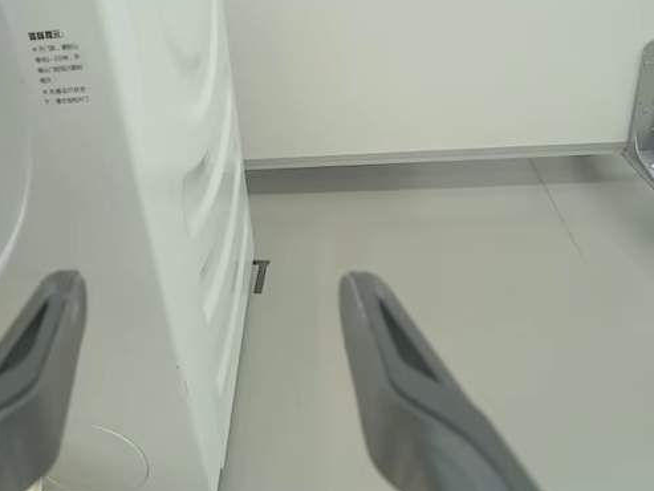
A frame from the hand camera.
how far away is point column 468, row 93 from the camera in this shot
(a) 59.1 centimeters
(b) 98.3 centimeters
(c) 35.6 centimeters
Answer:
b
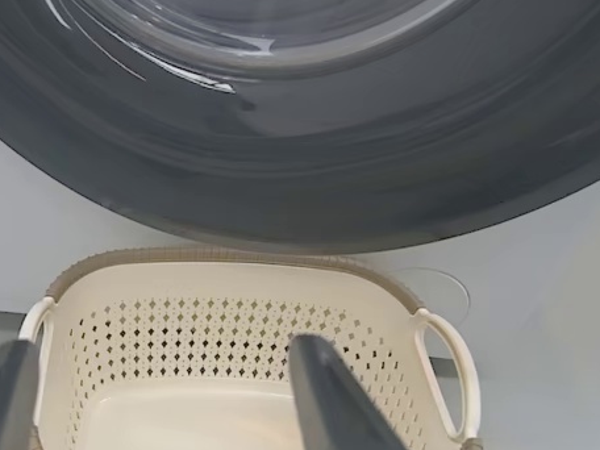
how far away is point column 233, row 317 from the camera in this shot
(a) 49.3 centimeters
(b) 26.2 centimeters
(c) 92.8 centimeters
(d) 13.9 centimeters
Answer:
a
